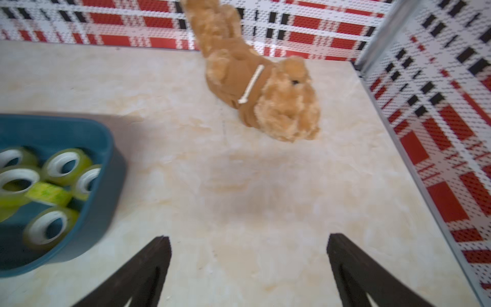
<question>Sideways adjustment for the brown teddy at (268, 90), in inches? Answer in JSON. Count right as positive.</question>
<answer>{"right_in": 1.3}</answer>
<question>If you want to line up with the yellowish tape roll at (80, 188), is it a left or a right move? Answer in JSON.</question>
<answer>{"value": "left"}</answer>
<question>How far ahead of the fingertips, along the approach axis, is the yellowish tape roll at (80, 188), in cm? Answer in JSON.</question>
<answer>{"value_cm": 13.0}</answer>
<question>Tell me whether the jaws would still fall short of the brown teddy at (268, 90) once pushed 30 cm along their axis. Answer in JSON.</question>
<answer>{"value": false}</answer>
